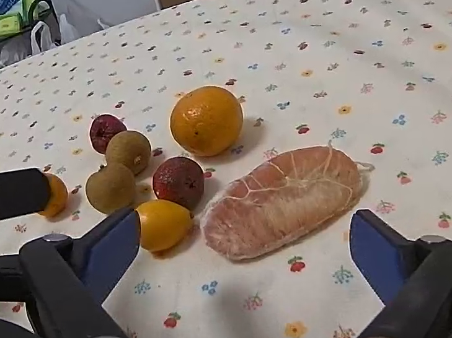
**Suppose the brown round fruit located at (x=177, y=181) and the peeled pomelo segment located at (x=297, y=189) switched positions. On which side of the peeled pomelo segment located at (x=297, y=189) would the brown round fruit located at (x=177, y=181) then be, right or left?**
right

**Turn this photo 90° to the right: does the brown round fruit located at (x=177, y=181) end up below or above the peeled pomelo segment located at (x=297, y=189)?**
above

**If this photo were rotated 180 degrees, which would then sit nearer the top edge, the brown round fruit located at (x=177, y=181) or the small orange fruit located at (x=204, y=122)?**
the brown round fruit

